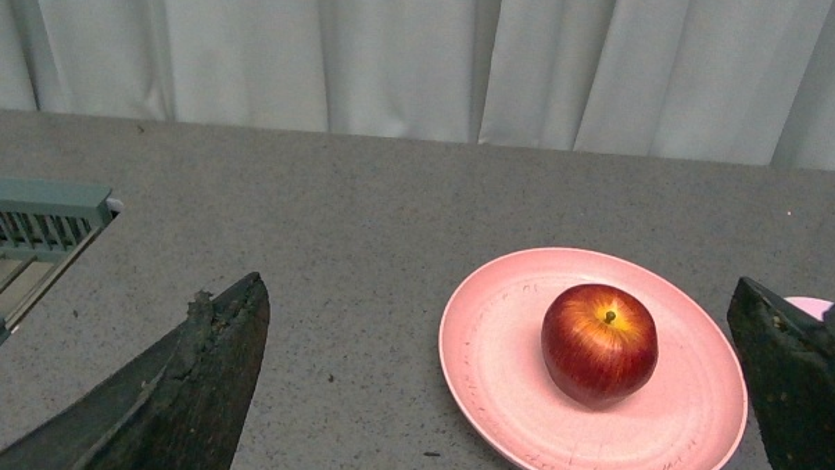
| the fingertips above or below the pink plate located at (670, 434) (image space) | Above. |
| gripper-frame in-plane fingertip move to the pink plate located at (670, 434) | Right by 0.149 m; down by 0.271 m. |
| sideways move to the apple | Right by 0.095 m. |
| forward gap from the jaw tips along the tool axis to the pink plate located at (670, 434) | 0.168 m. |
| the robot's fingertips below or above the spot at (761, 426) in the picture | Above. |
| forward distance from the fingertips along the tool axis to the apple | 0.193 m. |
